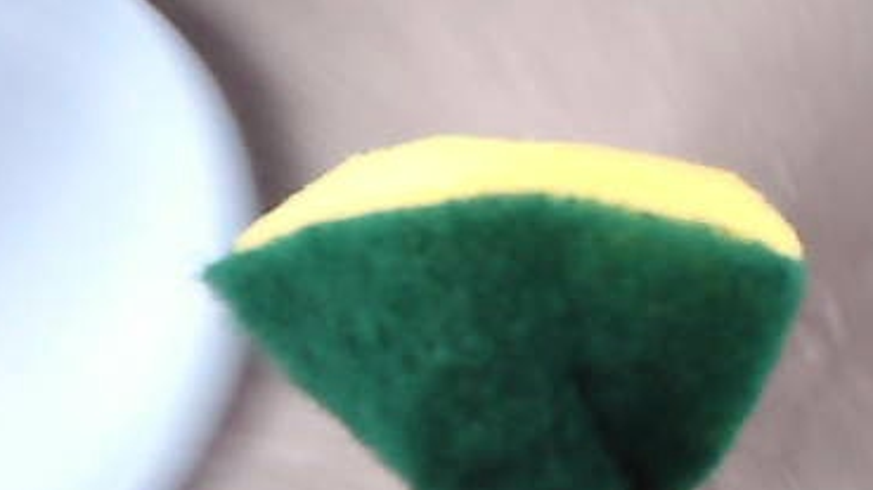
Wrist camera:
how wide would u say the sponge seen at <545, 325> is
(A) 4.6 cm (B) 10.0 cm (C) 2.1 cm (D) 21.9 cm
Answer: A
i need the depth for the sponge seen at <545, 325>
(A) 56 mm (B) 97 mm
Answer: B
